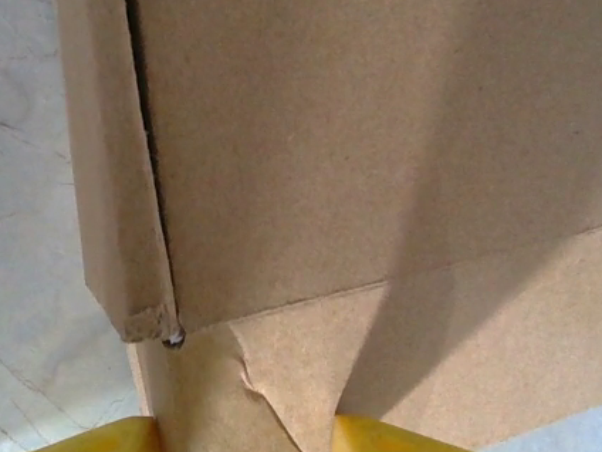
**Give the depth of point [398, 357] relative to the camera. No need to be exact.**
approximately 0.10 m

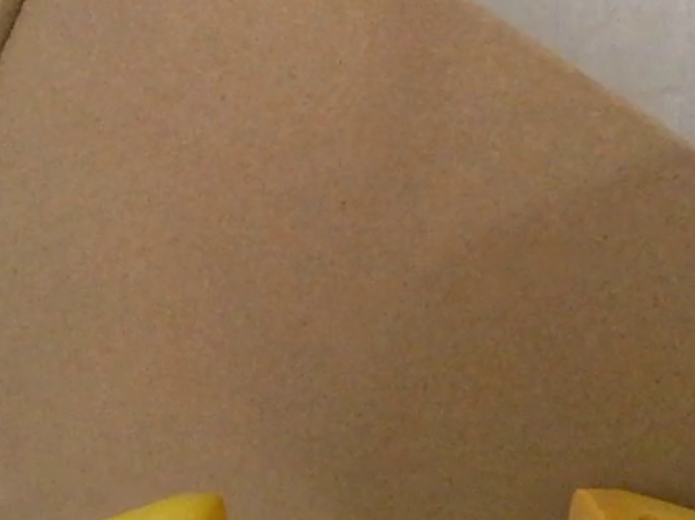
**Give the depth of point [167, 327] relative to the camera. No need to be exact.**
approximately 0.12 m

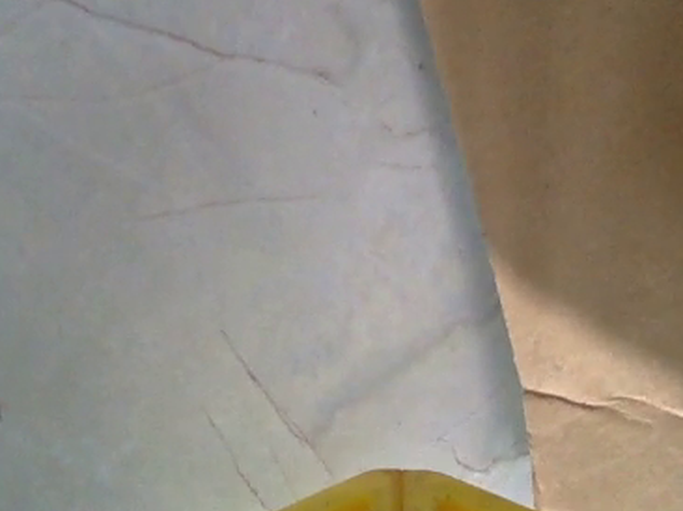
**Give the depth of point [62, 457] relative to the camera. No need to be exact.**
approximately 0.10 m

